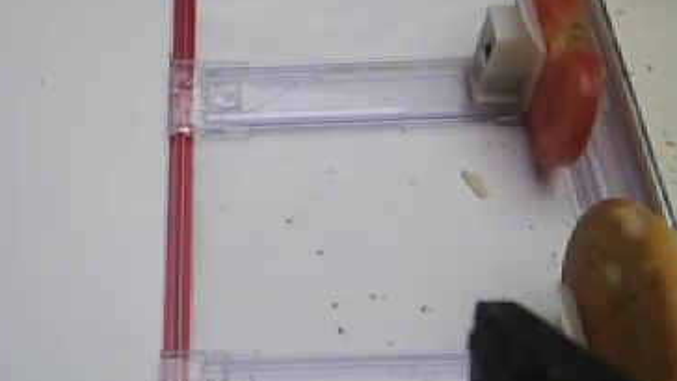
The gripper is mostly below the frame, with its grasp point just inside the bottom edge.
the tomato slice at (564, 106) left/right from fingers:
12.9 cm to the right
forward end effector travel left to the tomato slice at (564, 106):
21.9 cm
